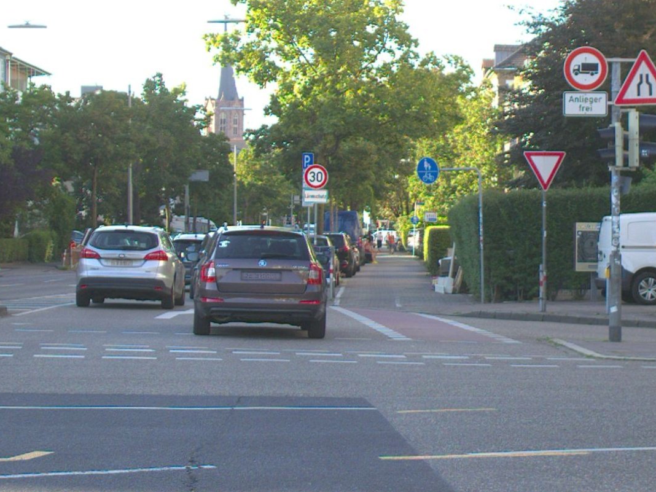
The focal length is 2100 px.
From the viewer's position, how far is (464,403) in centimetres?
1628

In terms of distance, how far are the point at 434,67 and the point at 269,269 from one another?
41.0 m

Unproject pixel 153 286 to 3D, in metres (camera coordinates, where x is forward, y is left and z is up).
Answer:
(36.90, 3.05, -0.71)

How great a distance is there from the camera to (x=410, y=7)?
63.5 meters

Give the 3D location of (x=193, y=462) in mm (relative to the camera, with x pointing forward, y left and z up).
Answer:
(12179, 780, -1243)

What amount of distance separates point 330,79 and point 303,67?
4369 millimetres

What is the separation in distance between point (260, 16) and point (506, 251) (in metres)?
22.9

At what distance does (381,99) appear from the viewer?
2469 inches

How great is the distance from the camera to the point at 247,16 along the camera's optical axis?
2621 inches

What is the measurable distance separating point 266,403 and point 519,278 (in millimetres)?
29928

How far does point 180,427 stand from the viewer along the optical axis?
14.1 metres

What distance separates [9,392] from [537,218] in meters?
29.5

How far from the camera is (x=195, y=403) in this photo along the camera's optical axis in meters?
16.1

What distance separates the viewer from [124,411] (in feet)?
49.9

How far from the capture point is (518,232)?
45.6m

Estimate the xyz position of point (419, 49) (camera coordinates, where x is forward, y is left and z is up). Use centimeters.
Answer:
(6648, -289, 617)

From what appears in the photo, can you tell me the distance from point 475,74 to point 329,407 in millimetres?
51608

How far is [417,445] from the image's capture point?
1303 centimetres
